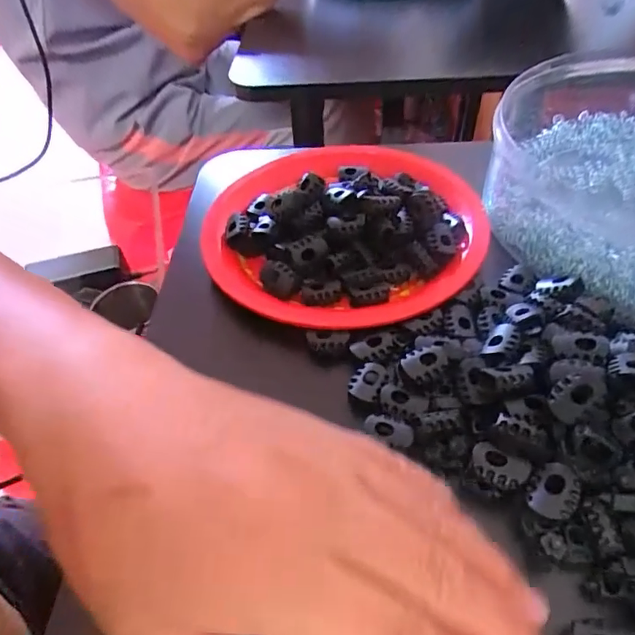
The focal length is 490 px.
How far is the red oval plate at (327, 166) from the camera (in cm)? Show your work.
Opposite edges: (199, 237), (489, 237)
Actual span ≈ 16.9 cm
Span in pixels = 489 − 199 = 290 px
Depth = focal length × actual span ÷ span in pixels = 490 × 16.9 ÷ 290 = 28.6 cm
